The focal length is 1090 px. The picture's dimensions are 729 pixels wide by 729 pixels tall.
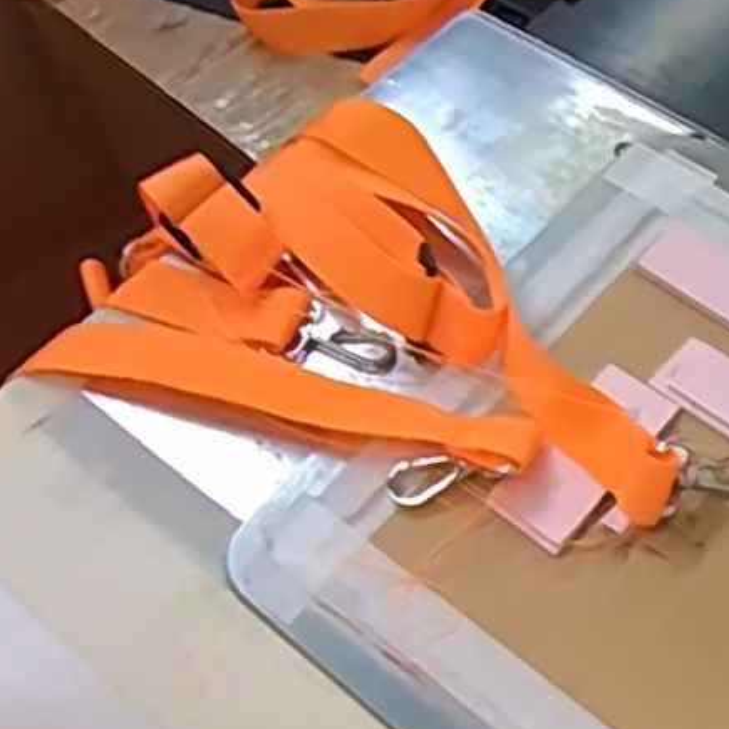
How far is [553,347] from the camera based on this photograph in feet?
1.282

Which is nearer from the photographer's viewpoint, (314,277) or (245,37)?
(314,277)

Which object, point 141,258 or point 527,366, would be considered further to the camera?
point 141,258

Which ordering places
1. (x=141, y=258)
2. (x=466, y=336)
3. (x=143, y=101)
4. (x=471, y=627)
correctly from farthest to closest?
(x=143, y=101) → (x=141, y=258) → (x=466, y=336) → (x=471, y=627)

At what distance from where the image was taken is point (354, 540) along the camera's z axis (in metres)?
0.361

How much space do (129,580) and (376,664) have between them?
8.6 centimetres

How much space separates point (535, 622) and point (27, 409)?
195 millimetres

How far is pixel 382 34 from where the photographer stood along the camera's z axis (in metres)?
0.636

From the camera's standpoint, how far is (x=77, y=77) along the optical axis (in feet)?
2.513

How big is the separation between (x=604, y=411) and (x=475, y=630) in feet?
0.269

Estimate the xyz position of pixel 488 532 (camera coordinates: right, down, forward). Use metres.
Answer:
(0.041, 0.055, 0.353)

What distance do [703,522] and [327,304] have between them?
160 mm

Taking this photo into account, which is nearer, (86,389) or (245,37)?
(86,389)

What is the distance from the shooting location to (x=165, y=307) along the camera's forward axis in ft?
1.393

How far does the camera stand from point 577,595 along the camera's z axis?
0.342 meters

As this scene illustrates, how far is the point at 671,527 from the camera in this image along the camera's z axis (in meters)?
0.347

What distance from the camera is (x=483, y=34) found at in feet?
1.615

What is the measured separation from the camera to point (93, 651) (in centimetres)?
35.1

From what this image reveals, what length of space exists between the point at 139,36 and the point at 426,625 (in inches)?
17.45

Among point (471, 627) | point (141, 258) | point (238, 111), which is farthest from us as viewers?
point (238, 111)

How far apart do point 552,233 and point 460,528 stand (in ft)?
0.429

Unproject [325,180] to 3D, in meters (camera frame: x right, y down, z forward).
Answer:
(-0.013, -0.070, 0.429)

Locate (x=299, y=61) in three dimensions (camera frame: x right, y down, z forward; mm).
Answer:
(-34, -171, 637)
